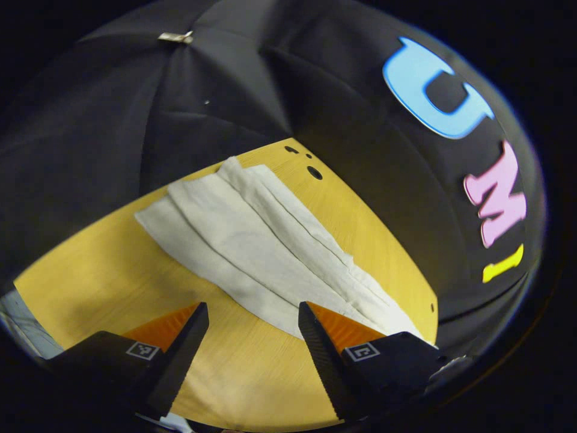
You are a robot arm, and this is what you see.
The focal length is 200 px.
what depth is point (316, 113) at roughly 50.9 centimetres
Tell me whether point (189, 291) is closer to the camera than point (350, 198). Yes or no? yes
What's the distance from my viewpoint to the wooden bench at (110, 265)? roughly 11.2 centimetres
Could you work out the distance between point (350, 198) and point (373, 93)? roughly 36.3 centimetres
